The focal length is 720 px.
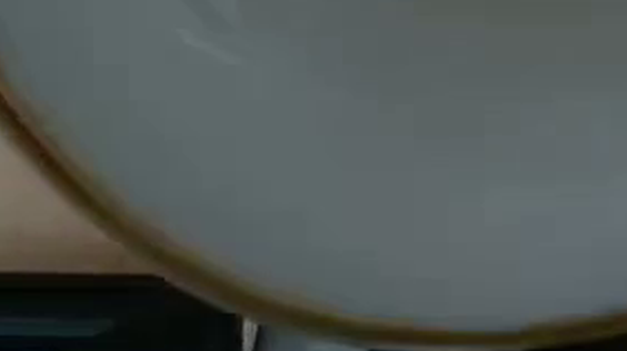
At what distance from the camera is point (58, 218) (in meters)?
0.213

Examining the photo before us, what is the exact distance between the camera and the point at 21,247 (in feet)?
0.715

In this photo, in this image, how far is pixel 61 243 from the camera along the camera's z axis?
0.712 ft

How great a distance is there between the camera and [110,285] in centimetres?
22.0
